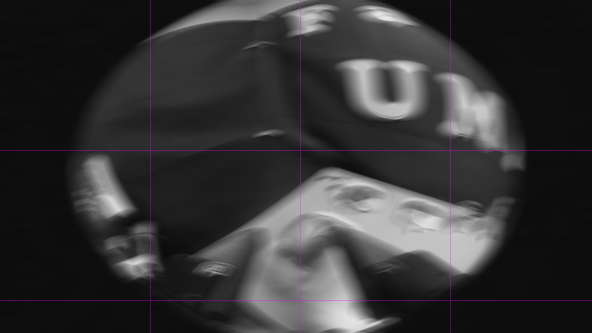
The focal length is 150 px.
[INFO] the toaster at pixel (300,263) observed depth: 22.4cm
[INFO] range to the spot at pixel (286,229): 49.9cm
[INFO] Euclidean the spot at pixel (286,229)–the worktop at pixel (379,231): 32.2cm
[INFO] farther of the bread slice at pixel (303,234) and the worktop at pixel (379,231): The worktop
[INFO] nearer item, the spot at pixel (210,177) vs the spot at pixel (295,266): The spot at pixel (295,266)
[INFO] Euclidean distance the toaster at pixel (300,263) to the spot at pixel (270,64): 102.9cm
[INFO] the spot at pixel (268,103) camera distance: 79.4cm
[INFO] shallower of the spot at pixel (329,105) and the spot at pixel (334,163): The spot at pixel (329,105)
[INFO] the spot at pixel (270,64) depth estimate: 65.9cm
